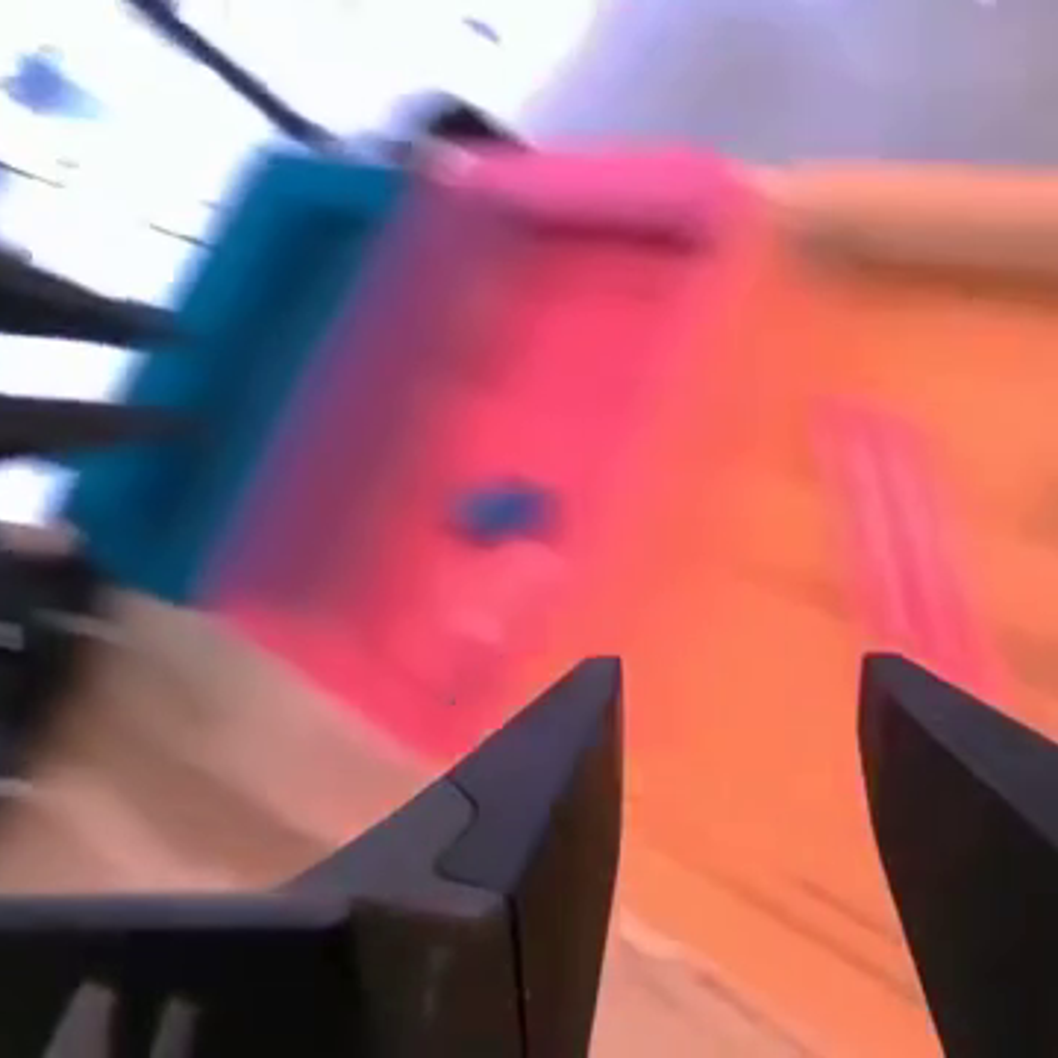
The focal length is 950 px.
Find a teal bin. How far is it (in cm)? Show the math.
Position in the image: (157, 495)
Edge pixels: (112, 579), (330, 163)
Size in the image = √((330 − 112)² + (579 − 163)²) = 470 px
Actual size ≈ 27.7 cm
Distance from the camera = focal length × actual size ÷ size in the image = 950 × 27.7 ÷ 470 = 56.0 cm
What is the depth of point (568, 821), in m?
0.07
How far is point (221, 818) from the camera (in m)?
0.48
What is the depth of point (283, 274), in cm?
63.1
